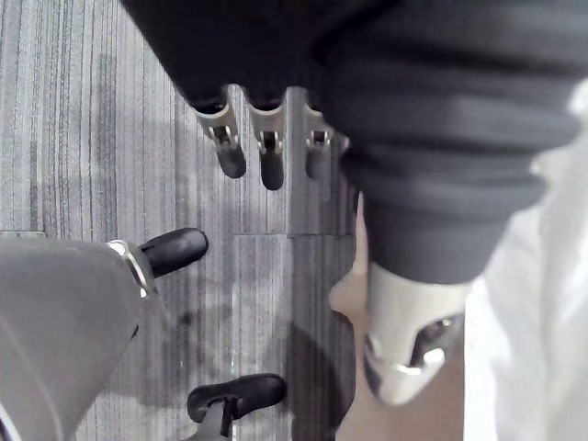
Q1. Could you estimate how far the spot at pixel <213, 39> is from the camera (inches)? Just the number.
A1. 2.6

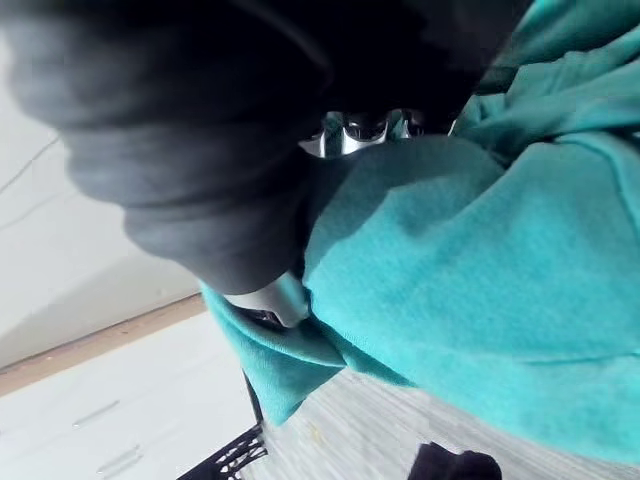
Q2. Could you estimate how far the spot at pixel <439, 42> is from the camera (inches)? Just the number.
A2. 2.5

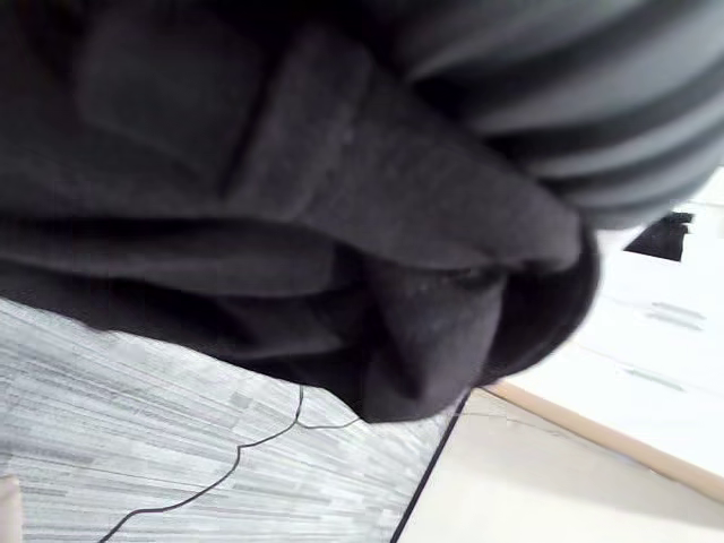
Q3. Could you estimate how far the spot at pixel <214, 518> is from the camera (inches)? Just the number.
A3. 36.2

